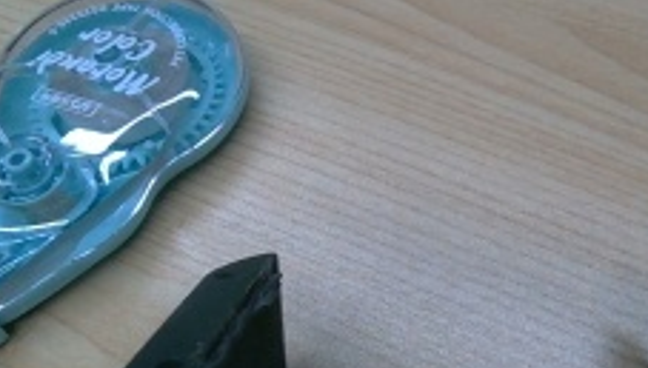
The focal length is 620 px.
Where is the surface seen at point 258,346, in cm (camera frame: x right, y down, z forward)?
(-0.8, 2.1, 8.0)

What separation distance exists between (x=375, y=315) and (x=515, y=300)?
0.026m

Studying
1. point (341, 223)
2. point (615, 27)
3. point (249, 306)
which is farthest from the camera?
point (615, 27)

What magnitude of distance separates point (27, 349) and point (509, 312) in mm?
87

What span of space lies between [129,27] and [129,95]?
0.019 metres

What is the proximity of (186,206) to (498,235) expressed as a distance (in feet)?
0.208

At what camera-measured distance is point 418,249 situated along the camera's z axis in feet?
0.392

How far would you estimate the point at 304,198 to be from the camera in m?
0.130

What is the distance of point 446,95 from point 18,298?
9.5cm

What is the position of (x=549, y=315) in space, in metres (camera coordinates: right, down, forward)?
(0.041, 0.024, 0.107)

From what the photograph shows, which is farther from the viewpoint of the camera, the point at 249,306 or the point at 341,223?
the point at 341,223

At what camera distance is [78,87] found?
0.135m

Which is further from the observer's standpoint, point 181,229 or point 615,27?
point 615,27

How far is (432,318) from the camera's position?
0.110m

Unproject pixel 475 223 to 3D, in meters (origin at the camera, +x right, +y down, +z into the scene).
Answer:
(0.030, 0.008, 0.121)

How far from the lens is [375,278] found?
0.117 meters

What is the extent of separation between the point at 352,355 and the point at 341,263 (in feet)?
0.062

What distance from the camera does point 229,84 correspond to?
5.53 inches

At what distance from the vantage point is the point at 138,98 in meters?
0.132

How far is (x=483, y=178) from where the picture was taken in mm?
127

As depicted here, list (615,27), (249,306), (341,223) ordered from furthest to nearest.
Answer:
(615,27), (341,223), (249,306)

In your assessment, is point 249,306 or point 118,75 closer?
point 249,306

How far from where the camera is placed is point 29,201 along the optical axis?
122 millimetres
